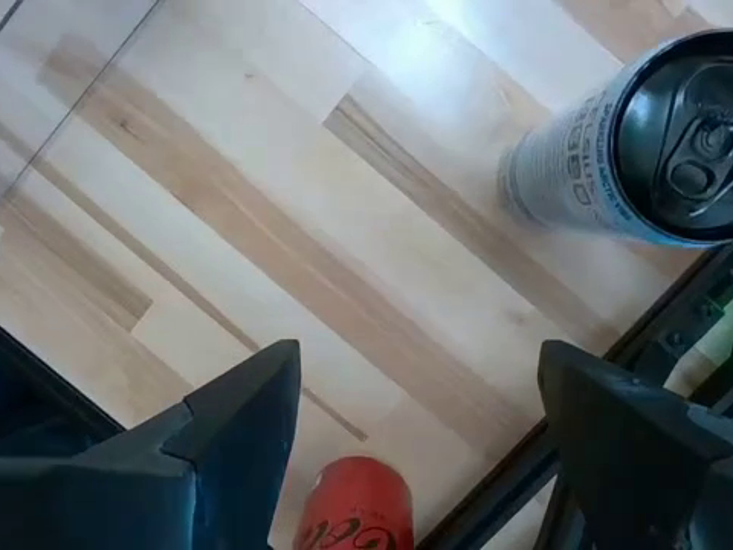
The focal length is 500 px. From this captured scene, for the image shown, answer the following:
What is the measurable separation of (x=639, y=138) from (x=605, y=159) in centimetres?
1.0

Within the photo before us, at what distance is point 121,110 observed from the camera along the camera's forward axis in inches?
11.61

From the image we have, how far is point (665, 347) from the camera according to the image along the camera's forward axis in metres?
0.26

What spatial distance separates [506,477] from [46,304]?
1.004ft

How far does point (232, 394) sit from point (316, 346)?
0.751 ft

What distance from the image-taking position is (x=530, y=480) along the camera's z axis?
0.944 feet

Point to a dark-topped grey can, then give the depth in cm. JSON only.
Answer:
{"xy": [678, 141], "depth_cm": 12.7}

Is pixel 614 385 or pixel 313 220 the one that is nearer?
pixel 614 385

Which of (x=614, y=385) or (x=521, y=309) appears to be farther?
(x=521, y=309)

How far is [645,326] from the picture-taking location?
278mm

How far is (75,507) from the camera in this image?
3.9 cm

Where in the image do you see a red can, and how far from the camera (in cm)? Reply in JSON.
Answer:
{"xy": [351, 501], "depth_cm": 25.9}

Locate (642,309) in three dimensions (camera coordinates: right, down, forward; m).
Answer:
(0.160, 0.020, 0.284)

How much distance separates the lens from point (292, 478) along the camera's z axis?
318mm

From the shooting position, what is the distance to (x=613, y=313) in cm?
28.6

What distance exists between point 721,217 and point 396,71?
0.20 meters

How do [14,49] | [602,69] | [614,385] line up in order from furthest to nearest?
[14,49], [602,69], [614,385]

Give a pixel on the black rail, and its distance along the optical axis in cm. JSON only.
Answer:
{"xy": [657, 339], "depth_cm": 26.0}

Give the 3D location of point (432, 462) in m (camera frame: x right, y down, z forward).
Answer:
(0.042, 0.117, 0.308)

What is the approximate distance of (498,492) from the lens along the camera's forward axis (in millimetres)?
294
